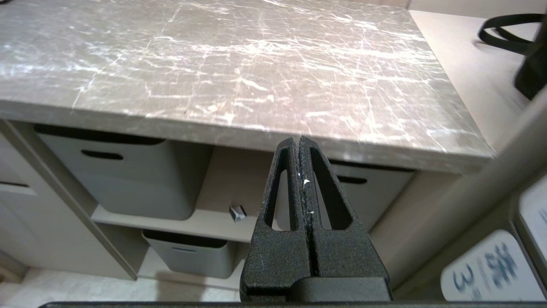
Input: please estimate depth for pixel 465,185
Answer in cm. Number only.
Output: 38.2
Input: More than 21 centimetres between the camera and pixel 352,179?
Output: yes
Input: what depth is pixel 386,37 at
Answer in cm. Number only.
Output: 55.0
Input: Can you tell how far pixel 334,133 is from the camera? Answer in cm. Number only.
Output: 34.8
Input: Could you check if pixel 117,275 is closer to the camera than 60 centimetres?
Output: no
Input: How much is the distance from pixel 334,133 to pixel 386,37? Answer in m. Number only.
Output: 0.325
